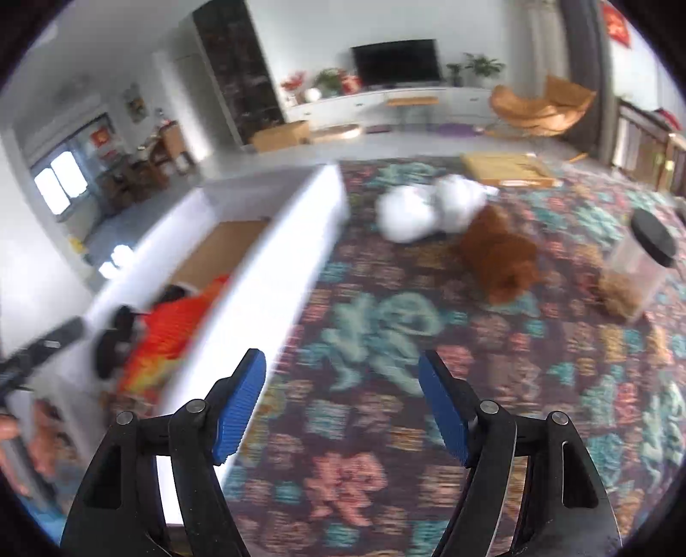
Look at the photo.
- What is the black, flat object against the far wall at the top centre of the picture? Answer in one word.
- Television
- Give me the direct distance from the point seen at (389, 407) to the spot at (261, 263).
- Just about 17.8 cm.
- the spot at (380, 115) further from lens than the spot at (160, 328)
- Yes
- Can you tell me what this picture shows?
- A gripper with blue pads reaches over a dark, flower-patterned cloth holding a white open box, a clear jar with a dark lid and some soft-looking white and brown items, with a living room behind.
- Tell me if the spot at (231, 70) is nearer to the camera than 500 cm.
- Yes
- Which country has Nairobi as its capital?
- Kenya
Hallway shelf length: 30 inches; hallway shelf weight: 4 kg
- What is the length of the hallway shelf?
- 30 inches
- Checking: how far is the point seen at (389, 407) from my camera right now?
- 20.7 cm from the camera.
